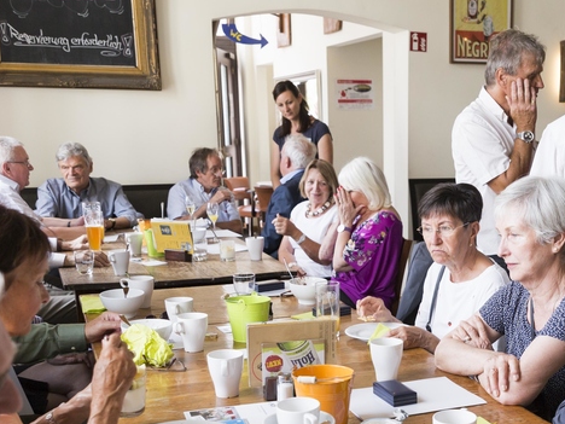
Does a 0.2 m opening suffice to grasp the woman wearing eyeglasses seen at (447, 267) across its width? Write 1 for yes and 0 for no. 0
